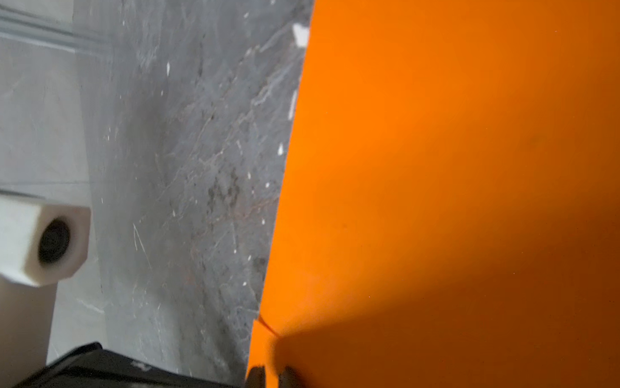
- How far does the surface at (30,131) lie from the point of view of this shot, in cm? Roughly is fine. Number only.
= 50
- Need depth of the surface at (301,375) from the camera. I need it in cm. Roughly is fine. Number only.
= 8
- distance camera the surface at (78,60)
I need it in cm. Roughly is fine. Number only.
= 48
